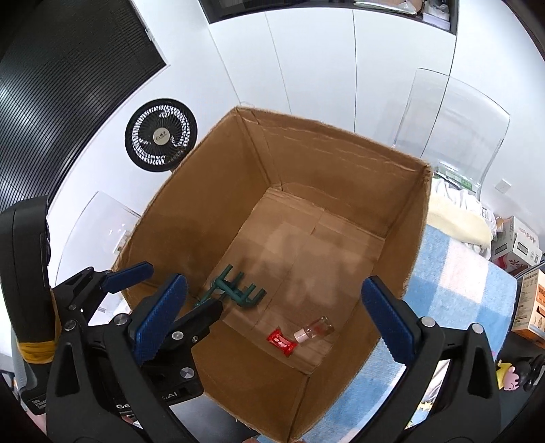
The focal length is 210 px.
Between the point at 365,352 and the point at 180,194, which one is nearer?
the point at 365,352

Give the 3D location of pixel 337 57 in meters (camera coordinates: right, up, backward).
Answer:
(0.296, 0.728, -0.723)

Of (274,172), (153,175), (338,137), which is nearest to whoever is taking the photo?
(338,137)

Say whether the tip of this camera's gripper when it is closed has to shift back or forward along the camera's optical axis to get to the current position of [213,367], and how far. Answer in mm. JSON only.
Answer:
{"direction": "forward", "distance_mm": 46}

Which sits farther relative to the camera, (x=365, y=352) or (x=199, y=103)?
(x=199, y=103)

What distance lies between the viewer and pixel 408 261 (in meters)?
0.14

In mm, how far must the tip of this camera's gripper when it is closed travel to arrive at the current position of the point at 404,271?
106

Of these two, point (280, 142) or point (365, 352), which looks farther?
point (280, 142)

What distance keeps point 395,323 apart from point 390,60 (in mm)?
973

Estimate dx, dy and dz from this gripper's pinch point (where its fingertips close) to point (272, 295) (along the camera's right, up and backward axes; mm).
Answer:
(0, -98, -220)

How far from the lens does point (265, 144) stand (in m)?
0.33

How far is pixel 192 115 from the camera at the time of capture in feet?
1.79

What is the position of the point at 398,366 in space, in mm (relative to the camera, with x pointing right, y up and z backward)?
(214, -253, -242)

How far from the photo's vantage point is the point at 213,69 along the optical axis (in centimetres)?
105.5

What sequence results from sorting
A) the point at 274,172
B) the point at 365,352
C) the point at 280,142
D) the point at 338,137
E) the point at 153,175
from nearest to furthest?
the point at 365,352 < the point at 338,137 < the point at 280,142 < the point at 274,172 < the point at 153,175

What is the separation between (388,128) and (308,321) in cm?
103.3

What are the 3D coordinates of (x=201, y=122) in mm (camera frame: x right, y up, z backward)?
(-458, 611, -1215)

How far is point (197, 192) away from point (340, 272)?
26.4cm

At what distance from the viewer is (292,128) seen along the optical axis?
0.850 ft

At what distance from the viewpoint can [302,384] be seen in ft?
0.76

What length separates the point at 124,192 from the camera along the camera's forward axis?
0.95 m

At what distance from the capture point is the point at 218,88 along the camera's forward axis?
3.836ft

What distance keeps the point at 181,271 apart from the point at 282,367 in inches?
8.78

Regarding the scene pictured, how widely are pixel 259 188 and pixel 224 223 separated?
0.331 feet

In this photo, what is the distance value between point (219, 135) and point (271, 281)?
254mm

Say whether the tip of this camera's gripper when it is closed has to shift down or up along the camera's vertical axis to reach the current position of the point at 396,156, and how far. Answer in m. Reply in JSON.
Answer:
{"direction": "up", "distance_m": 0.100}

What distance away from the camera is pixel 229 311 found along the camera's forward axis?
1.150 feet
